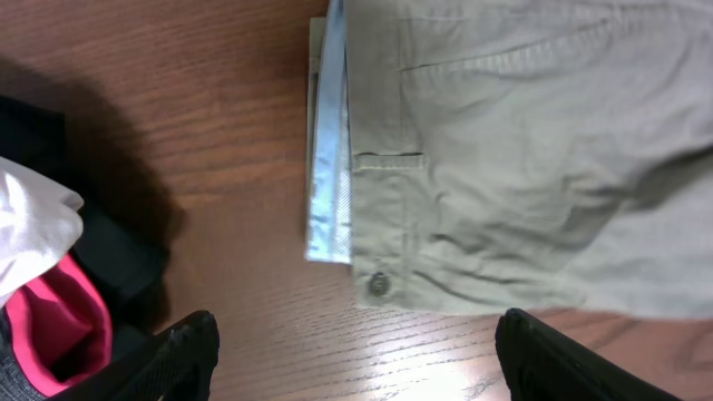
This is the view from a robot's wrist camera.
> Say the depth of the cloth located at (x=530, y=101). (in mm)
~260 mm.
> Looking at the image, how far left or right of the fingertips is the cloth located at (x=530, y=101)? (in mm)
124 mm right.
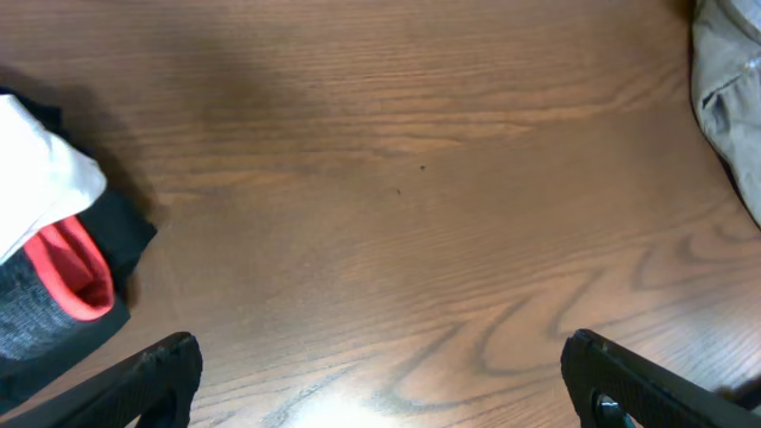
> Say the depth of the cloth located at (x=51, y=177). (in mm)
~213 mm.
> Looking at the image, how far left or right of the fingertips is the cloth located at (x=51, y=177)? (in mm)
185 mm left.
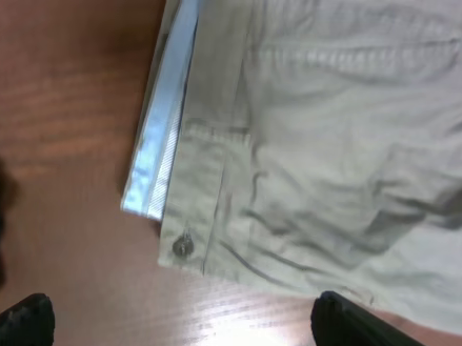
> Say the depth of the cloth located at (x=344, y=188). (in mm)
~271 mm.
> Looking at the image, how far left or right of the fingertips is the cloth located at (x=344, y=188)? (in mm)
128 mm right.
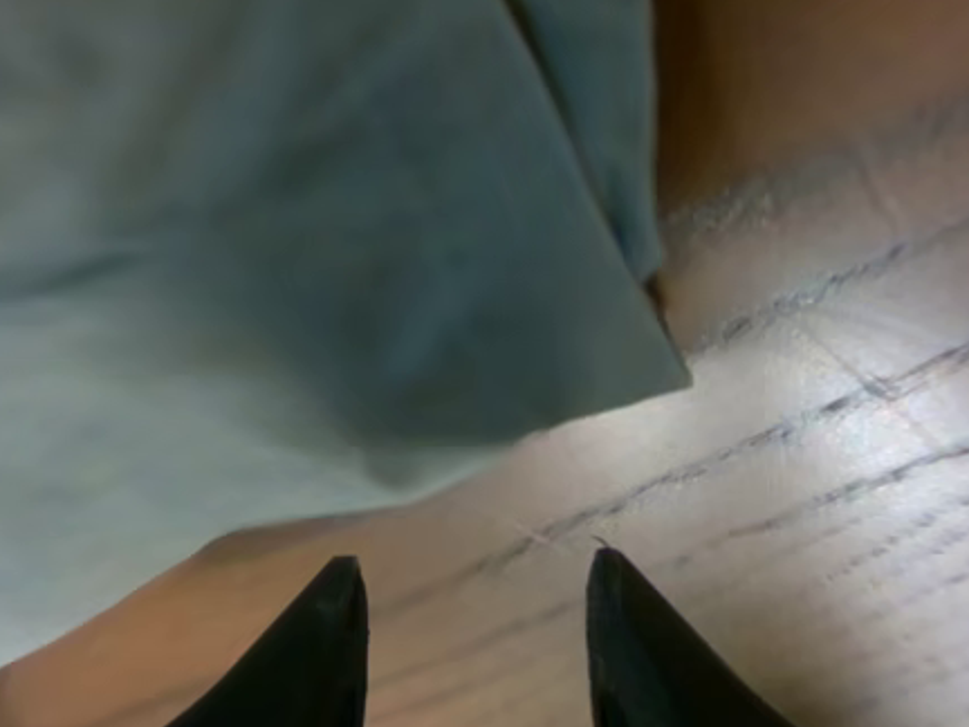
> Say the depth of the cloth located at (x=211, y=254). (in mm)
~125 mm.
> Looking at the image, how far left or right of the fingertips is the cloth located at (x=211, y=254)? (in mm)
45 mm left.
